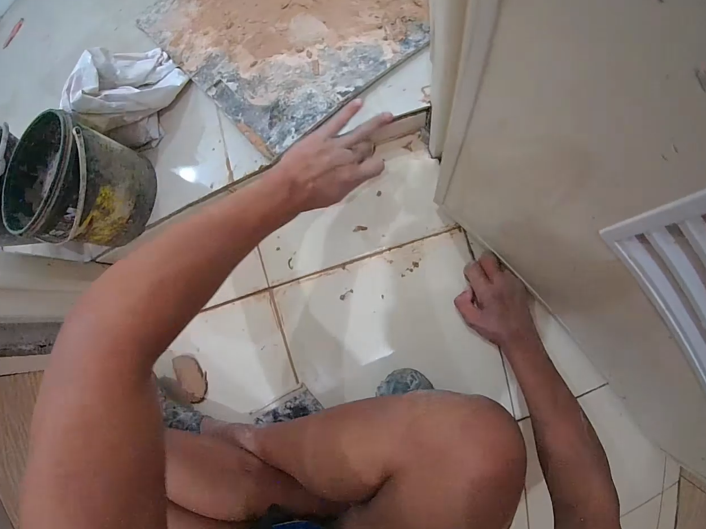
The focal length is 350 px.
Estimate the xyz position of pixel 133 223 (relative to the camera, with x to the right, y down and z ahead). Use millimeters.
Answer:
(-330, -67, 449)

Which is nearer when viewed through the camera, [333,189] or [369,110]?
[333,189]

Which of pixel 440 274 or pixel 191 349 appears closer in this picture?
pixel 440 274

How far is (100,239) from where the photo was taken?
16.46 inches

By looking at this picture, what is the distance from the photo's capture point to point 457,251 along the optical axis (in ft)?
1.569

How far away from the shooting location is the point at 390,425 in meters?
0.297

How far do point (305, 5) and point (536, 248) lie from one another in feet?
1.714

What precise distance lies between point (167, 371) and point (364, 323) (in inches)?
14.16

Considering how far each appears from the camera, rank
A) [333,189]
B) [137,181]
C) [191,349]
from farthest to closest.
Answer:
1. [191,349]
2. [137,181]
3. [333,189]

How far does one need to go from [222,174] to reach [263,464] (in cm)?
40.7

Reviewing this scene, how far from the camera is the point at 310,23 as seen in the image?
0.451 meters

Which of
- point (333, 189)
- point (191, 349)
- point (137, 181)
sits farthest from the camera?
point (191, 349)

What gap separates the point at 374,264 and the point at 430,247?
8.3cm

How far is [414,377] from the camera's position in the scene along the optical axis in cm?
40.4

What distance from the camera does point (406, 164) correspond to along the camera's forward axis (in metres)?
0.491

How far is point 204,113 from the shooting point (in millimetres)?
480

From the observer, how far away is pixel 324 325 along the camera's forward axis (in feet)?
1.642

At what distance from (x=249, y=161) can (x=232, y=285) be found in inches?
7.75

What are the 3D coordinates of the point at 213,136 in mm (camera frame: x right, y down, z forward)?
(-209, -198, 476)

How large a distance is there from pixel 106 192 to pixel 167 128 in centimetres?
17.5

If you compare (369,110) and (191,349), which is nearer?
(369,110)

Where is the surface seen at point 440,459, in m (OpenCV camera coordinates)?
(0.074, 0.160, 0.248)

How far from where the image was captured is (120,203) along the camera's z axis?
41.0 cm
